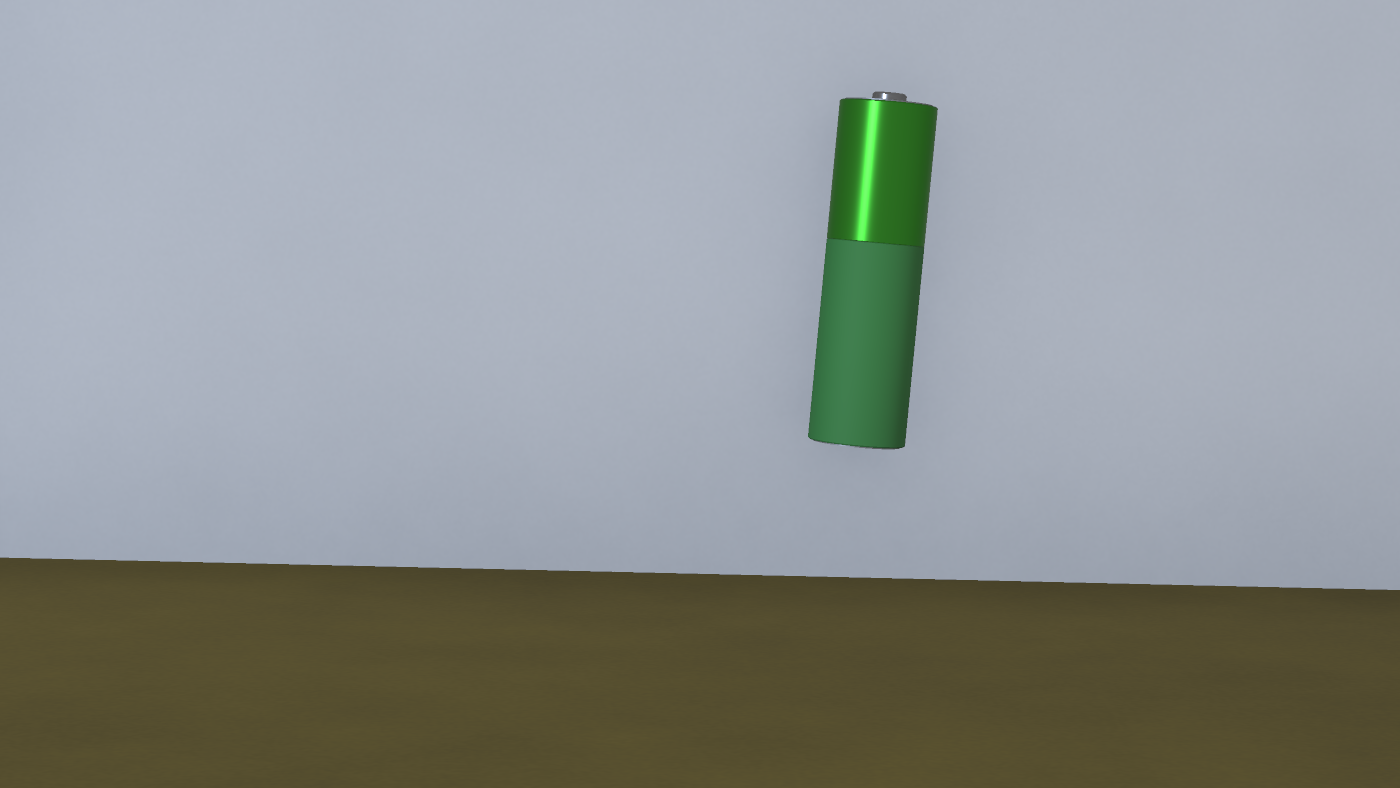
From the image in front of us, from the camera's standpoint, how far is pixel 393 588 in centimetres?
33.6

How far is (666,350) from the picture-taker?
1.165 feet

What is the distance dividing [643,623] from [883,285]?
6.4cm

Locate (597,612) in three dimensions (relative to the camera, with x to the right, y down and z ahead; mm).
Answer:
(-14, 29, 319)

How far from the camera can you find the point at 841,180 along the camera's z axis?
13.49 inches

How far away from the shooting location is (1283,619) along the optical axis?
327mm

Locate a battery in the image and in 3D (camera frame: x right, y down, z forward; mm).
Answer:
[872,271], at (25, -18, 340)

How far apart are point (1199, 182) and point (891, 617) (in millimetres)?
85

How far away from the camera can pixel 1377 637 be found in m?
0.314

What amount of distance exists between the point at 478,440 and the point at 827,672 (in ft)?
0.309

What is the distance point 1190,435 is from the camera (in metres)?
0.356

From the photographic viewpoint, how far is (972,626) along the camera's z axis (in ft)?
1.033

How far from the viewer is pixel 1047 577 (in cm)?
35.8

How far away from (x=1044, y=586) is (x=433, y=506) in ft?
0.301

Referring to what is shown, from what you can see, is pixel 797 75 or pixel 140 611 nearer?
pixel 140 611

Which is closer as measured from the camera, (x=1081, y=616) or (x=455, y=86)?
(x=1081, y=616)

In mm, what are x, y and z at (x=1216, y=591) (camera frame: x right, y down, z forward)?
(76, 29, 352)
